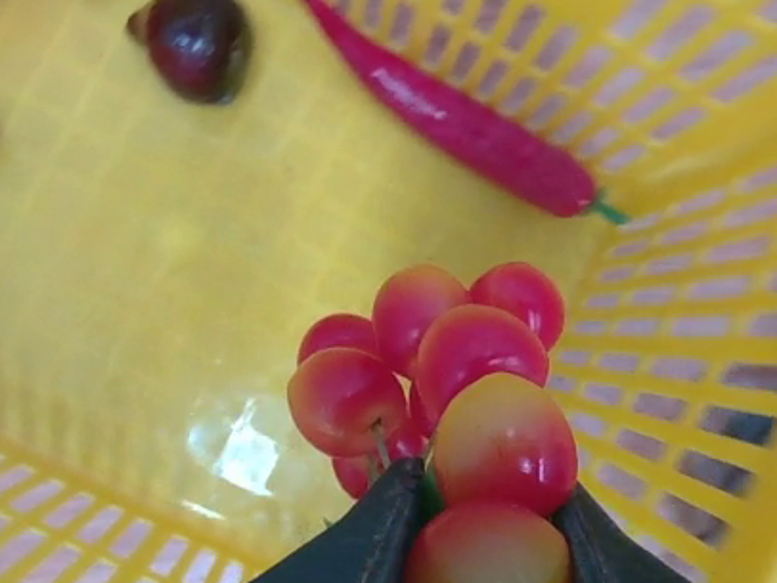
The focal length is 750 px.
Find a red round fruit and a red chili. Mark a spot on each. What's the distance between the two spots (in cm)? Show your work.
Red round fruit: pixel (487, 572), depth ≈ 10.0 cm
Red chili: pixel (487, 142), depth ≈ 35.6 cm
Difference in the image plane ≈ 14.2 cm
Depth difference = 35.6 - 10.0 = 25.6 cm
Total distance = √(difference in the image plane² + depth difference²) = √(14.2² + 25.6²) = 29.3 cm
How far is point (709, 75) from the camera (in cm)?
26.8
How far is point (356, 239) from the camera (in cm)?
37.4
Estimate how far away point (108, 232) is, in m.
0.354
